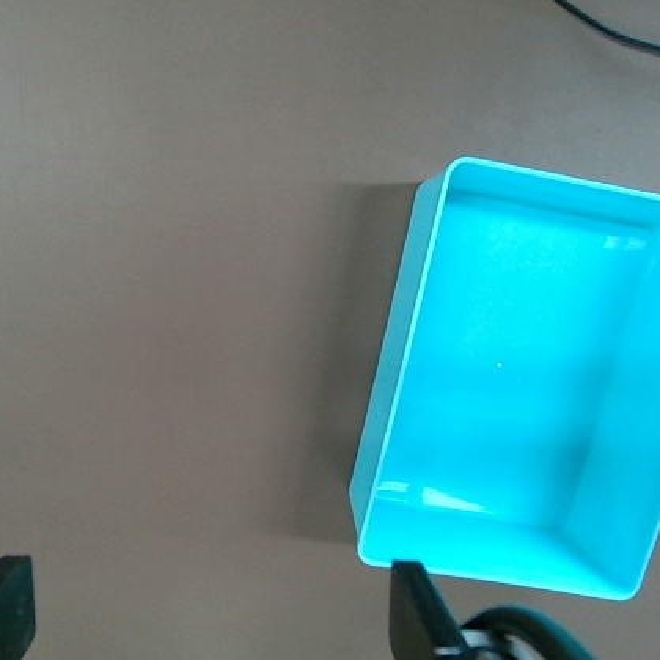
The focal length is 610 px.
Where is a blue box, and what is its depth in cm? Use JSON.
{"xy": [564, 305], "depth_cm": 54.9}
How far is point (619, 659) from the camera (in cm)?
63.0
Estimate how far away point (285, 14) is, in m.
0.50
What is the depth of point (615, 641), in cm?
62.6
